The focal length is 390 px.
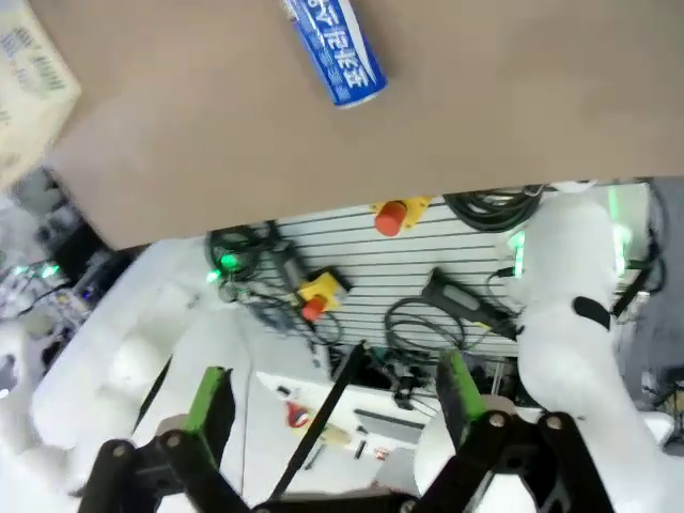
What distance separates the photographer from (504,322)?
25.78 inches

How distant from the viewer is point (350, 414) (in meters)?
1.087

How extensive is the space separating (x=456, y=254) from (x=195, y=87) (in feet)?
1.550

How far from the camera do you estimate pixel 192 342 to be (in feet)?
5.944

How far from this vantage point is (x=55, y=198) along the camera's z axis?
1483 millimetres

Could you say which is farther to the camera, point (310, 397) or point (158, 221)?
point (310, 397)

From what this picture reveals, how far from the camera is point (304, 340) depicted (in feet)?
3.863

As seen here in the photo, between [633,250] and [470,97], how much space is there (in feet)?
1.157

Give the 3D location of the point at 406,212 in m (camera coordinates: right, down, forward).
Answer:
(0.095, -0.072, 0.527)

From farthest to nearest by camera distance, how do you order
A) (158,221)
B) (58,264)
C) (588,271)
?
(58,264)
(158,221)
(588,271)

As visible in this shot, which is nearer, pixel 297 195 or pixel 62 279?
pixel 297 195

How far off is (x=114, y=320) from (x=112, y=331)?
0.059 meters

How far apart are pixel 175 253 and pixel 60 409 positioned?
0.933 metres

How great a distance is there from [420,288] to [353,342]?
0.340 meters

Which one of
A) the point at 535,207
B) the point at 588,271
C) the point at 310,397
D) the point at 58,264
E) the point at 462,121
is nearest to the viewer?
the point at 462,121

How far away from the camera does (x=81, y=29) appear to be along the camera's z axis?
403 millimetres

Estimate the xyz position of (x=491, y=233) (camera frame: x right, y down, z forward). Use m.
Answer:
(0.232, -0.046, 0.552)

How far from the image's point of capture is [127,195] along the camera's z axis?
67.2cm

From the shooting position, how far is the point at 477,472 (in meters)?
0.079

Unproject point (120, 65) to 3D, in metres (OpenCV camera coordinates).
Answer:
(-0.311, -0.282, 0.433)

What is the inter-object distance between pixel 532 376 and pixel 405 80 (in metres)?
0.317

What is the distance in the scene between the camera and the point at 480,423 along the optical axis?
9.6 cm

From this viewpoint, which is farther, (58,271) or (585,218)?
(58,271)
